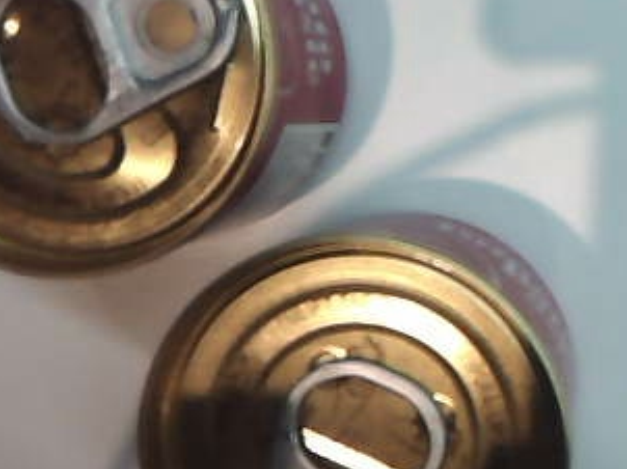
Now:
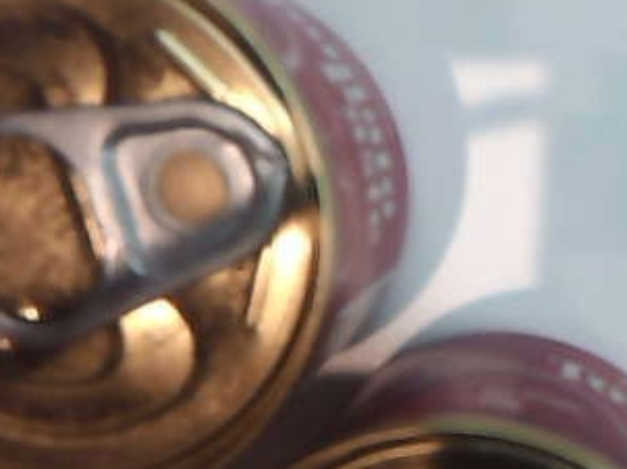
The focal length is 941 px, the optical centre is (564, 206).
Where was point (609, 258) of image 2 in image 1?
[507, 117]
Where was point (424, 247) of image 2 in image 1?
[361, 114]
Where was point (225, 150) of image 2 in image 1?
out of view
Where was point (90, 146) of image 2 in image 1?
out of view
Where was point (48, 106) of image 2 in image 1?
out of view
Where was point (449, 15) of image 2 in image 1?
out of view
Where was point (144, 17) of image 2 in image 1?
out of view
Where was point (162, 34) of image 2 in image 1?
out of view
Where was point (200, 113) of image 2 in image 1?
out of view
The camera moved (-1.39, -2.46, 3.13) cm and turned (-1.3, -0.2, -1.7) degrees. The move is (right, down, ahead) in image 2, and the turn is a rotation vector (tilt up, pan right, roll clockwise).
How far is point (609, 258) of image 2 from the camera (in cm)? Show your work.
Match in image 1: (507, 117)
Lens distortion: small
With the camera's turn undone = (507, 117) rotated by (1.3, 0.2, 1.7) degrees = (513, 94)
Disparity in y = 94 − 258 = -164 px
Pixels from centre = 94 − 206 = -112 px
Depth = (focal length × move down − pixels from centre × move ahead) ÷ disparity = (941 × (-2.46) − (-112) × 3.13) ÷ (-164) = (-2314.86 − (-350.56)) ÷ (-164) = -1964.3 ÷ (-164) = 12.0 cm
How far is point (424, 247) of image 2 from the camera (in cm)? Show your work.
Match in image 1: (361, 114)
Lens distortion: small
With the camera's turn undone = (361, 114) rotated by (1.3, 0.2, 1.7) degrees = (367, 87)
Disparity in y = 87 − 247 = -160 px
Pixels from centre = 87 − 206 = -119 px
Depth = (focal length × move down − pixels from centre × move ahead) ÷ disparity = (941 × (-2.46) − (-119) × 3.13) ÷ (-160) = (-2314.86 − (-372.47)) ÷ (-160) = -1942.39 ÷ (-160) = 12.1 cm
